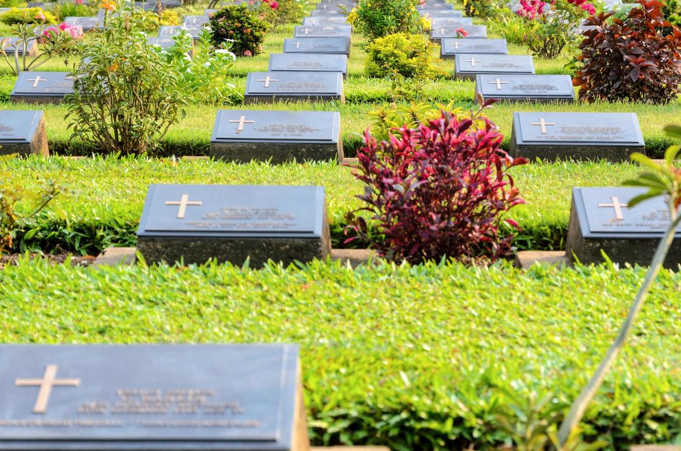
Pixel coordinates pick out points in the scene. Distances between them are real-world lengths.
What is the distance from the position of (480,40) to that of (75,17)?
8.03m

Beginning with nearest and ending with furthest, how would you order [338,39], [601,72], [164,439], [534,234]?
1. [164,439]
2. [534,234]
3. [601,72]
4. [338,39]

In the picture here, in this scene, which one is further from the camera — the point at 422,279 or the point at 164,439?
the point at 422,279

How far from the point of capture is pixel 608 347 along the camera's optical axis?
3402 millimetres

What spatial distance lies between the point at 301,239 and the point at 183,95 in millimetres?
3019

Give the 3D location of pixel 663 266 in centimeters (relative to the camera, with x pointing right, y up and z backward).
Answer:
(167, -21, -450)

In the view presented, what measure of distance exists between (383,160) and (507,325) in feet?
5.32

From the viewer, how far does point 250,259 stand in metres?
4.52

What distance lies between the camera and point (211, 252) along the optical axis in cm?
453

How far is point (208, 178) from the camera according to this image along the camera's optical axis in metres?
5.85

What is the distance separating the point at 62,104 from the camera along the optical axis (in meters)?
8.64

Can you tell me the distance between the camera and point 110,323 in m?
3.71

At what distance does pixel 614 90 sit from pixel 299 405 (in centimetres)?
698

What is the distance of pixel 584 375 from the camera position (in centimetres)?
308

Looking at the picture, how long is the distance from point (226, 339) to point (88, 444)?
113 cm

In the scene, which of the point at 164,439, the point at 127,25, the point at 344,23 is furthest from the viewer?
the point at 344,23

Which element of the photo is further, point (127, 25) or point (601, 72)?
point (601, 72)

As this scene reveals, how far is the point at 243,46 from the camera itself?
40.8 feet

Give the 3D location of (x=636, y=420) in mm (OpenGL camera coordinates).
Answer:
(997, -656, -2937)

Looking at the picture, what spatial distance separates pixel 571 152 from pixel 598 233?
2.22 meters

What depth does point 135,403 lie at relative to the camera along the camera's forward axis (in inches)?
98.2

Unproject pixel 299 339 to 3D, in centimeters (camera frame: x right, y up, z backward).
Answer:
(-16, -46, -351)
